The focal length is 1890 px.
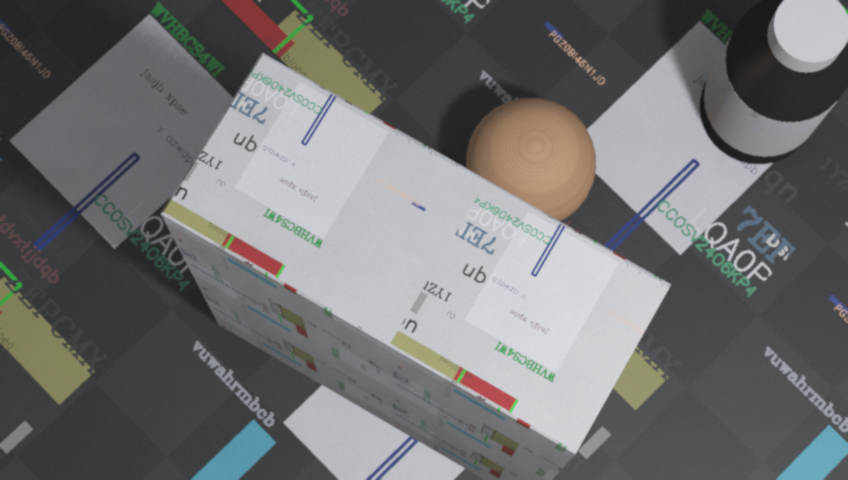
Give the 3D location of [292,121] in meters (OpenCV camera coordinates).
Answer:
(-0.044, -0.040, 0.633)

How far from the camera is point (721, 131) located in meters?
0.837

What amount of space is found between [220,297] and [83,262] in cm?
12.2

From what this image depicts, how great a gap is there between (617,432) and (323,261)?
25.0cm

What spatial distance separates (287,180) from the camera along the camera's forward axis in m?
0.628

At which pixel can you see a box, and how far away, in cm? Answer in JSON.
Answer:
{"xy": [406, 279], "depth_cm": 62.2}

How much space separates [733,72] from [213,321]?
251 millimetres

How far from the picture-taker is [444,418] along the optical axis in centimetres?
70.8

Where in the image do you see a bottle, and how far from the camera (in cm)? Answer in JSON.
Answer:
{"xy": [776, 79], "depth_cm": 76.6}

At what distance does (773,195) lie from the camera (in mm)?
853

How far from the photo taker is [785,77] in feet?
2.506

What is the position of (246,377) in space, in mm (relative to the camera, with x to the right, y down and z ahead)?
(-78, 60, 832)

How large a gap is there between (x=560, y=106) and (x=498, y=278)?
0.688ft

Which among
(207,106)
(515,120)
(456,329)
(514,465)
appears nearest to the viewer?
(456,329)

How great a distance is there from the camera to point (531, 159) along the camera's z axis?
0.797 meters

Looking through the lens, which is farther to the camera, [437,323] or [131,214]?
[131,214]

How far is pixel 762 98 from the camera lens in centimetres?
77.6

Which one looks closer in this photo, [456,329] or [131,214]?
[456,329]

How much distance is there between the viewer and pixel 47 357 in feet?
2.731
